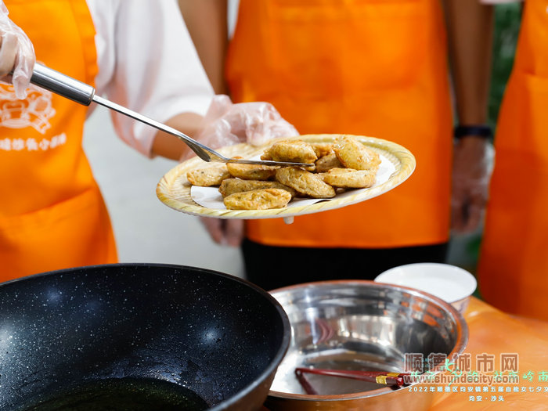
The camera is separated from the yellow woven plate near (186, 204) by 88.8 centimeters.
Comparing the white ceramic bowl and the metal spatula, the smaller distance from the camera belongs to the metal spatula.
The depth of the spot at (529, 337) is 102.3 centimeters.
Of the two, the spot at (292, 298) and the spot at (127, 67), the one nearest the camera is the spot at (292, 298).
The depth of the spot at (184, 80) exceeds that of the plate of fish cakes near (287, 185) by 26.5 centimeters.
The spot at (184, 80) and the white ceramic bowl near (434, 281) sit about 41.8 centimeters from each other.
